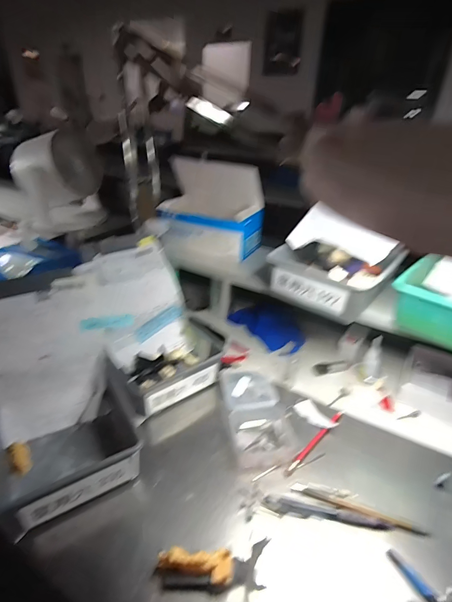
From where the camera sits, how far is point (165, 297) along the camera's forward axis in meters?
0.60

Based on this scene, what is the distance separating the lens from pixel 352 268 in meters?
0.54

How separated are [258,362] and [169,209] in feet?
1.20

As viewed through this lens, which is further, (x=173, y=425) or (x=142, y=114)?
(x=142, y=114)

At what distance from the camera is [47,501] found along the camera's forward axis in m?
0.35

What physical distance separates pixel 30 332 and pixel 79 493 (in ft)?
0.69

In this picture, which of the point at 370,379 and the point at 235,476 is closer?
the point at 235,476

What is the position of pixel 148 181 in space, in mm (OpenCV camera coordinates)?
(-156, -240, 686)

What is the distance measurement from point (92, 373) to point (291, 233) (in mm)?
373

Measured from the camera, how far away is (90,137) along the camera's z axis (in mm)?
809

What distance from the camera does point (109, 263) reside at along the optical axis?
0.56 meters

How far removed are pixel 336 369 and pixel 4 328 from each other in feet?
1.64

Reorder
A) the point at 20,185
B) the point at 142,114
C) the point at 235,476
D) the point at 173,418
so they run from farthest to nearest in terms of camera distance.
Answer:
1. the point at 20,185
2. the point at 142,114
3. the point at 173,418
4. the point at 235,476

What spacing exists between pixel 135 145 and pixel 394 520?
697 millimetres

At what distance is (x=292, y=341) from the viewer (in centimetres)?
66.1

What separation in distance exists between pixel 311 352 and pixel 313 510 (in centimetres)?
29.2

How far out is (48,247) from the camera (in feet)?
2.86

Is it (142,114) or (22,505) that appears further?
(142,114)

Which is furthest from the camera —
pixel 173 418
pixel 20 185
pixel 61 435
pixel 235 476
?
pixel 20 185

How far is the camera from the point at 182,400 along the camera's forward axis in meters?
0.53

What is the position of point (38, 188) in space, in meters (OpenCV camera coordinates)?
(-0.414, -0.249, 0.753)

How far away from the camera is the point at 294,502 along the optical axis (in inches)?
15.07

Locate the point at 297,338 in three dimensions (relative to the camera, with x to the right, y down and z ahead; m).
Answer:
(0.140, 0.073, 0.667)
